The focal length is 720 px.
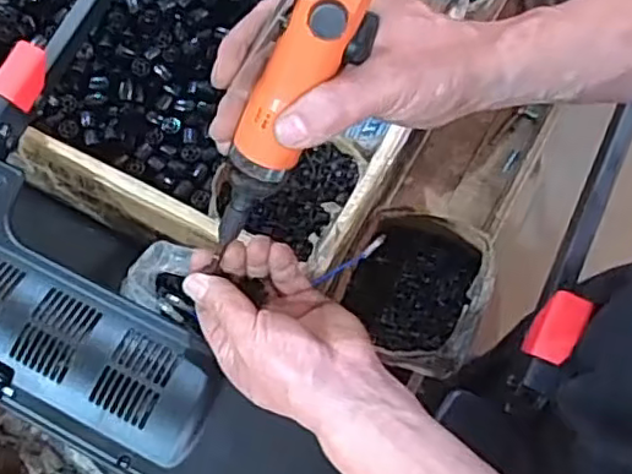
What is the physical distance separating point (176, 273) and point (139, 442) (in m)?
0.169

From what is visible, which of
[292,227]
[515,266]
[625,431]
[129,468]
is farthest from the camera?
[515,266]

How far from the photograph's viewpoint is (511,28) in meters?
0.421

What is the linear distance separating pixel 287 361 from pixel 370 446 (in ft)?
0.232

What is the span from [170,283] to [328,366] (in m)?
0.222

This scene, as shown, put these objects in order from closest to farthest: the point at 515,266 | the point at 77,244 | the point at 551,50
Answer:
1. the point at 551,50
2. the point at 77,244
3. the point at 515,266

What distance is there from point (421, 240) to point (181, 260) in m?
0.302

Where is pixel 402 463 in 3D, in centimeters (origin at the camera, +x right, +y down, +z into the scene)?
(4.9, 13.4, 43.6)

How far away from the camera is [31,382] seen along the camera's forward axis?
511mm

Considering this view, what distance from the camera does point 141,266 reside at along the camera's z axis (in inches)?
24.74

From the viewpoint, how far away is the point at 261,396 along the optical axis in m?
0.474

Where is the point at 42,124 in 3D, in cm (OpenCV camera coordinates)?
(-29.9, -12.3, 75.8)

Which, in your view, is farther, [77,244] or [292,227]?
[77,244]

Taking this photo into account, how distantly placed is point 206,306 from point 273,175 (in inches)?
4.92

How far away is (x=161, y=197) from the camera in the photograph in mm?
644

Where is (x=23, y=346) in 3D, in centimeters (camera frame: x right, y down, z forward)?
(-22.0, 8.3, 51.8)

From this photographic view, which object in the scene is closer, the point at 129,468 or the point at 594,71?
the point at 594,71

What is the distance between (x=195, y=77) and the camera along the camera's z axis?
0.832 meters

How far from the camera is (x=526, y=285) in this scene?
1648 mm

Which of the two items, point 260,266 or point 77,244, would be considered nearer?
point 260,266

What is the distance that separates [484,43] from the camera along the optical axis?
417 millimetres

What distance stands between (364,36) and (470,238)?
16.66 inches

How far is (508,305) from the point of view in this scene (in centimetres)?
164.4
